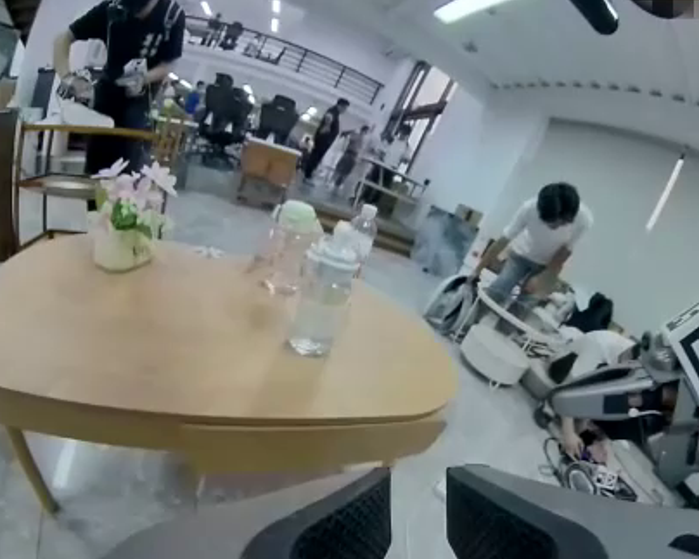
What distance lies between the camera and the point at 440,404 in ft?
1.24

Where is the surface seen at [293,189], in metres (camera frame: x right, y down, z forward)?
(-0.786, -1.241, 3.723)

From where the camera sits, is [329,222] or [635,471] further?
[329,222]

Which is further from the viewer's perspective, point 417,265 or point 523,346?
point 417,265

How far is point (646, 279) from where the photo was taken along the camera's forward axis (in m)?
1.42

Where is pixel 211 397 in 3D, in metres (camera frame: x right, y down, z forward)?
(-0.169, 0.130, 0.285)

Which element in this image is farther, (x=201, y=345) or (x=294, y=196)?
(x=294, y=196)

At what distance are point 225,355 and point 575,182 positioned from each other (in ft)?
11.24

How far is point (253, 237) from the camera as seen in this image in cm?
223.7

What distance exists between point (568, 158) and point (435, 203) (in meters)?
2.05

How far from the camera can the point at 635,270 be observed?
1.52m

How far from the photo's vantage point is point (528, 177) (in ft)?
9.16

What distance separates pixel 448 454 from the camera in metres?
0.77

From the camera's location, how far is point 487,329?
1.47 m

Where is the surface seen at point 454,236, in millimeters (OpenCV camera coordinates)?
(1261, -573, 3103)

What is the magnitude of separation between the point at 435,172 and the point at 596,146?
2.50m

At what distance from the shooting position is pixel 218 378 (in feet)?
1.03

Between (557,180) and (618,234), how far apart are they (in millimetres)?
1000

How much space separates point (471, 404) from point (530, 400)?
21.93 inches

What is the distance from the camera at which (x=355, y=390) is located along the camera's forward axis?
14.27 inches

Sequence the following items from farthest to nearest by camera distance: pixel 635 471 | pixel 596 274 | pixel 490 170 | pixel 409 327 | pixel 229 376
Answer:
1. pixel 490 170
2. pixel 596 274
3. pixel 635 471
4. pixel 409 327
5. pixel 229 376

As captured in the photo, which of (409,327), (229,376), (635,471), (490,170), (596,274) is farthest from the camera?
(490,170)

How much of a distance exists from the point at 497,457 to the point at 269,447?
100.0 centimetres
